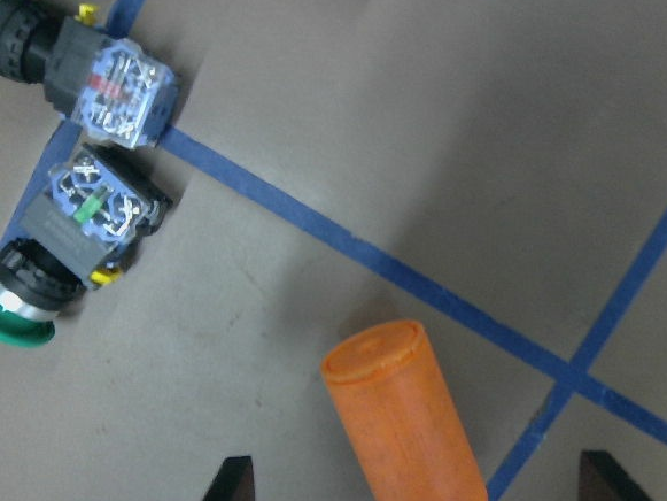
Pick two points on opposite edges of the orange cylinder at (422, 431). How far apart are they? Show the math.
Physical span: about 4.4 cm
Edge pixels: (357, 458), (458, 417)
Span in the image = sqrt((458 - 357)^2 + (458 - 417)^2) = 109 px
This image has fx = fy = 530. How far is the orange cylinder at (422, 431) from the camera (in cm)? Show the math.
Distance from the camera = focal length * physical span / span in the image = 530 * 4.4 / 109 = 21.4 cm
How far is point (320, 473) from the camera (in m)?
0.253
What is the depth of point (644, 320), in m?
0.246
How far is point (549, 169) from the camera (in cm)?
23.0
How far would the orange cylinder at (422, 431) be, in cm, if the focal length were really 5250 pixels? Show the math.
Distance from the camera = focal length * physical span / span in the image = 5250 * 4.4 / 109 = 211.9 cm
